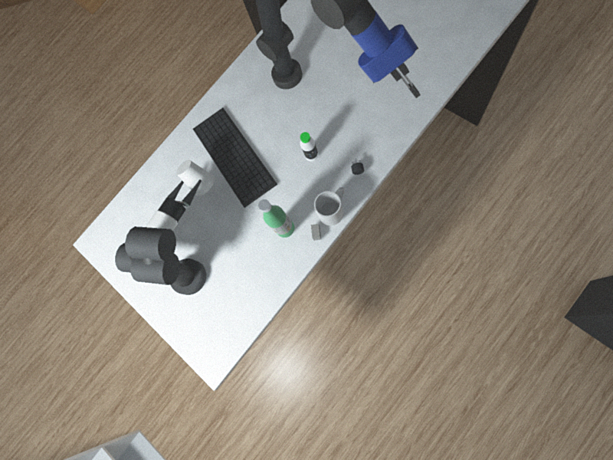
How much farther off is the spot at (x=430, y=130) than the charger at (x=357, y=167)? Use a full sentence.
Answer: The range offset of the spot at (x=430, y=130) beyond the charger at (x=357, y=167) is 1.02m.
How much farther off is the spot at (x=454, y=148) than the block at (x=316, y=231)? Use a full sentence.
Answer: The range offset of the spot at (x=454, y=148) beyond the block at (x=316, y=231) is 0.99m.
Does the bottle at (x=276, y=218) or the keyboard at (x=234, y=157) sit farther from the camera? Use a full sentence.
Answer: Of the bottle at (x=276, y=218) and the keyboard at (x=234, y=157), the one sitting further away is the keyboard.
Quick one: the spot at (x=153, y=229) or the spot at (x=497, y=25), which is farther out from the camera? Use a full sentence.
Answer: Between the spot at (x=497, y=25) and the spot at (x=153, y=229), the greater distance from the camera belongs to the spot at (x=497, y=25).
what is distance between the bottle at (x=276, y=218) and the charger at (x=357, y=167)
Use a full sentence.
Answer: A string stretched from the bottle at (x=276, y=218) to the charger at (x=357, y=167) would measure 0.31m.
